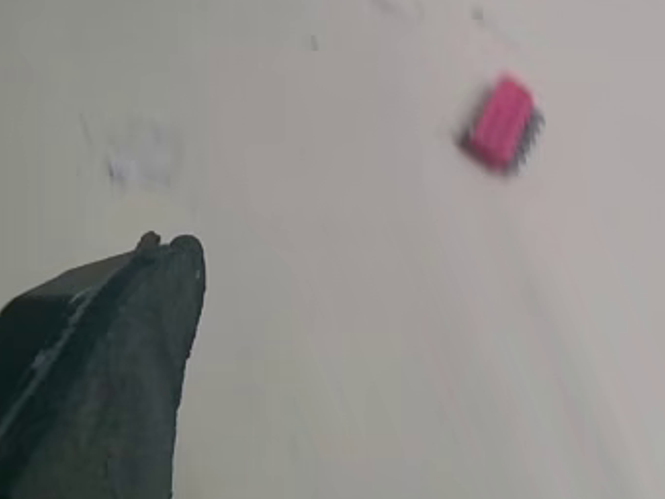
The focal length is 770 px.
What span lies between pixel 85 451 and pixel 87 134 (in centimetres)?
15.1

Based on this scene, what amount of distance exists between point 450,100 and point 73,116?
13.6 cm

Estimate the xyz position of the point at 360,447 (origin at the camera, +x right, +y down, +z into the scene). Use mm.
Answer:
(7, 47, 188)

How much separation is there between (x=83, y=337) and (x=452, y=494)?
0.468 ft

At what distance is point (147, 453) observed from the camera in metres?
0.082

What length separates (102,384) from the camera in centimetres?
7.0

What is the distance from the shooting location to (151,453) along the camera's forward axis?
0.272 ft

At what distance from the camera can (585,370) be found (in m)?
0.231

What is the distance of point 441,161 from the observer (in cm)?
25.9

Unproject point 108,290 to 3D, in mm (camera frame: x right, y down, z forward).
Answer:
(-21, 4, 76)

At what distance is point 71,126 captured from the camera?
203mm

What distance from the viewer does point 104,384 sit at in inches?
2.78

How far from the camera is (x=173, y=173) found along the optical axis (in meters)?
0.209

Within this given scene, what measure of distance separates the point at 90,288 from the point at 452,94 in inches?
8.89

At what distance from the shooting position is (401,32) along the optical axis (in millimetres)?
290

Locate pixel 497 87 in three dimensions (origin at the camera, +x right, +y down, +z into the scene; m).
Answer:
(0.063, -0.062, 0.284)
